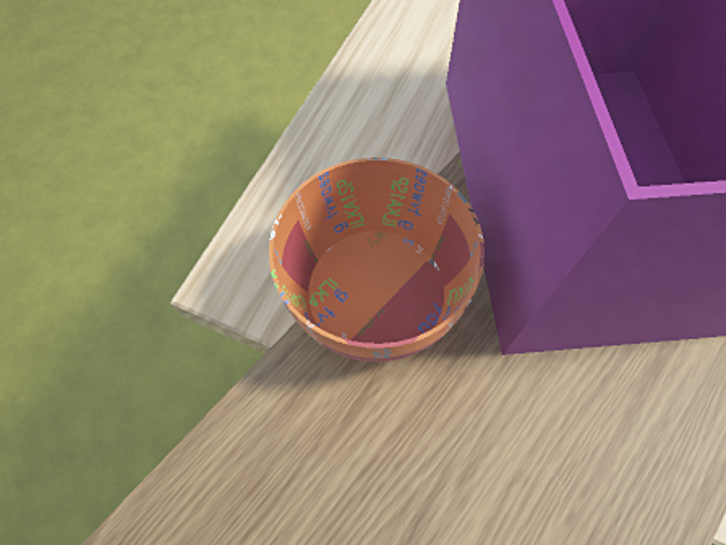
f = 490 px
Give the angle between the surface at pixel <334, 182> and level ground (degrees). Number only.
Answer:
87
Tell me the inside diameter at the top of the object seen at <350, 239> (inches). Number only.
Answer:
4
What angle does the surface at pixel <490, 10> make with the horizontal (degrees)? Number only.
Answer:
90
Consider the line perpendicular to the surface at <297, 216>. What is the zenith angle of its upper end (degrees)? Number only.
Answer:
86
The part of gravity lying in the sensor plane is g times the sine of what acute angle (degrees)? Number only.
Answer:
25
